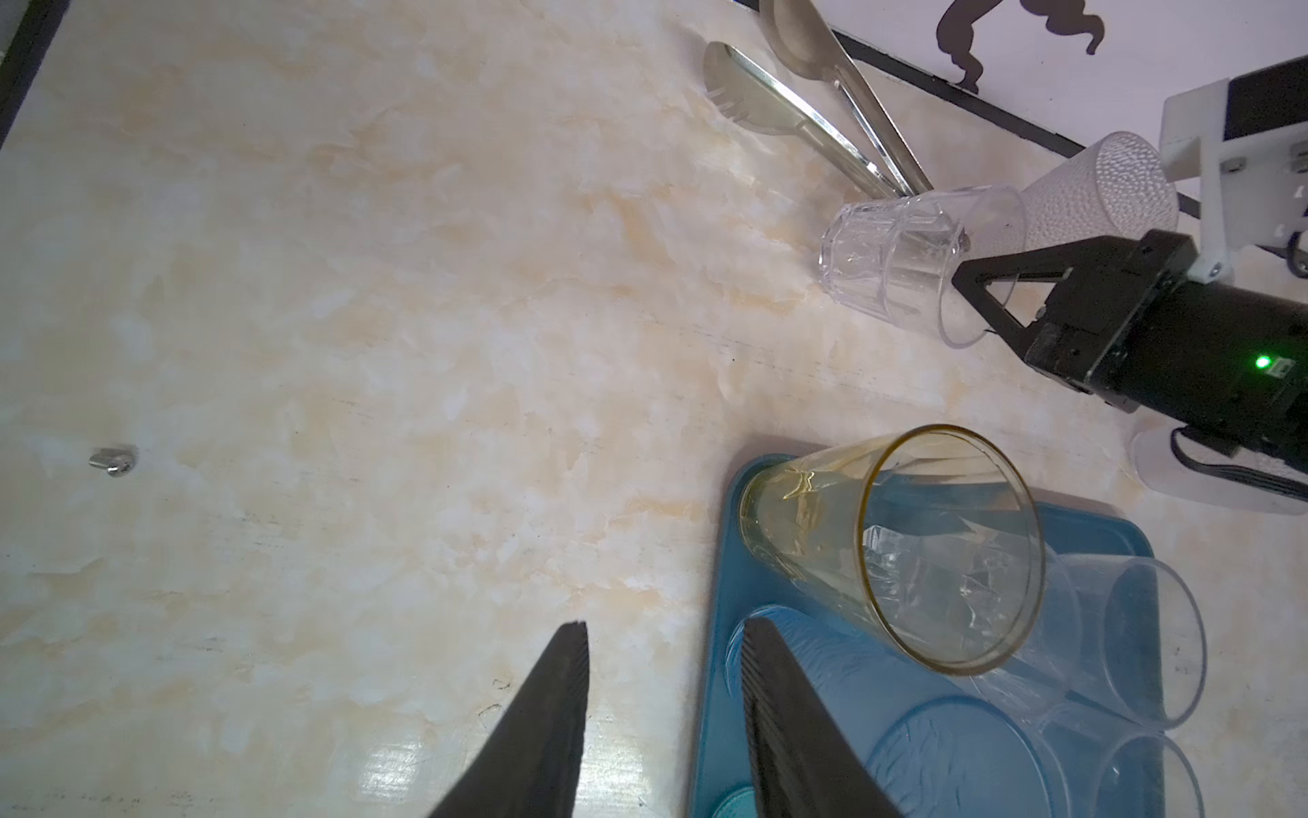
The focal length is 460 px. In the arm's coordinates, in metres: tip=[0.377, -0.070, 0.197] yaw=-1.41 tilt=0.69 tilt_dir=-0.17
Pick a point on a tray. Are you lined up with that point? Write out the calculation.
Tray: pixel (1078, 532)
Spot straight below the gripper: (579, 540)
Offset right in the image ≈ 0.390 m
Offset up in the image ≈ -0.008 m
Image right, in the arm's axes = (cos(yaw), sin(yaw)) = (cos(-1.41), sin(-1.41)) = (0.160, -0.987)
Image up, in the arm's axes = (-sin(yaw), cos(yaw)) = (0.987, 0.160)
Move = offset right × image right + offset up × image up = 0.390 × (0.160, -0.987) + (-0.008) × (0.987, 0.160) = (0.055, -0.386) m
Goal = tip + move = (0.377, -0.070) + (0.055, -0.386) = (0.432, -0.456) m
Length of the move = √(0.055² + (-0.386)²) = 0.390 m
Lined up (within 0.02 m)? 0.390 ≥ 0.02, so no
